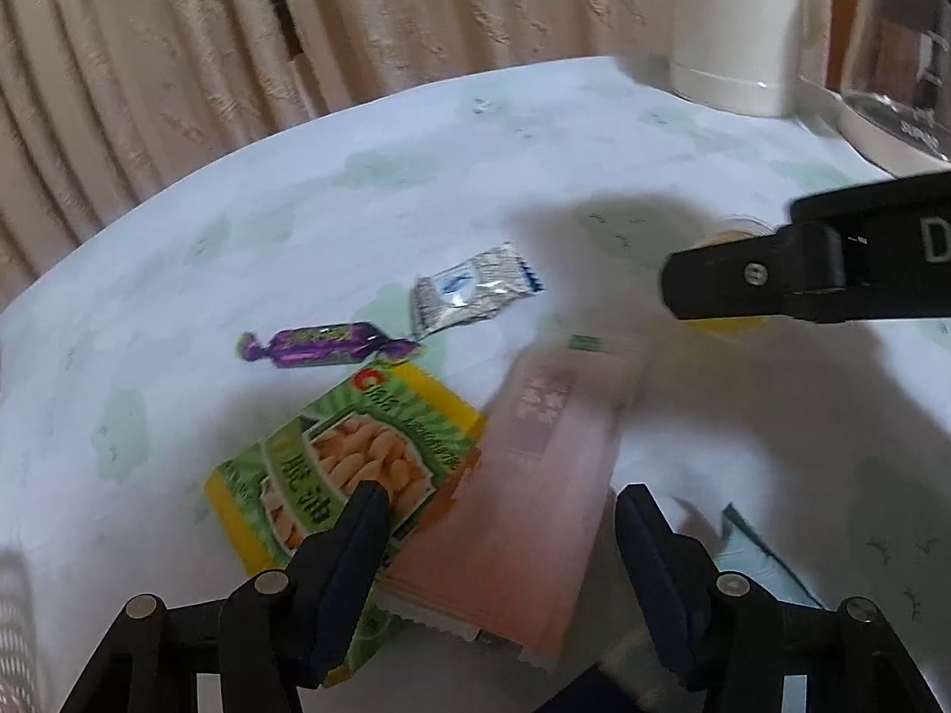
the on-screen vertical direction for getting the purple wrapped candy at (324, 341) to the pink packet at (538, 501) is down
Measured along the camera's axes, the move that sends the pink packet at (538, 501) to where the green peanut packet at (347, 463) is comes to 56 millimetres to the left, 4 millimetres up and 23 millimetres forward.
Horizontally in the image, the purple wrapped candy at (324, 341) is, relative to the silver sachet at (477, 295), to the left.
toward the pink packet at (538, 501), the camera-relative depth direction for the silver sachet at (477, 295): closer
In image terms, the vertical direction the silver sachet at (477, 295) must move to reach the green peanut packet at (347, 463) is down.
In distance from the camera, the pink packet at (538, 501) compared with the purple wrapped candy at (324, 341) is closer.
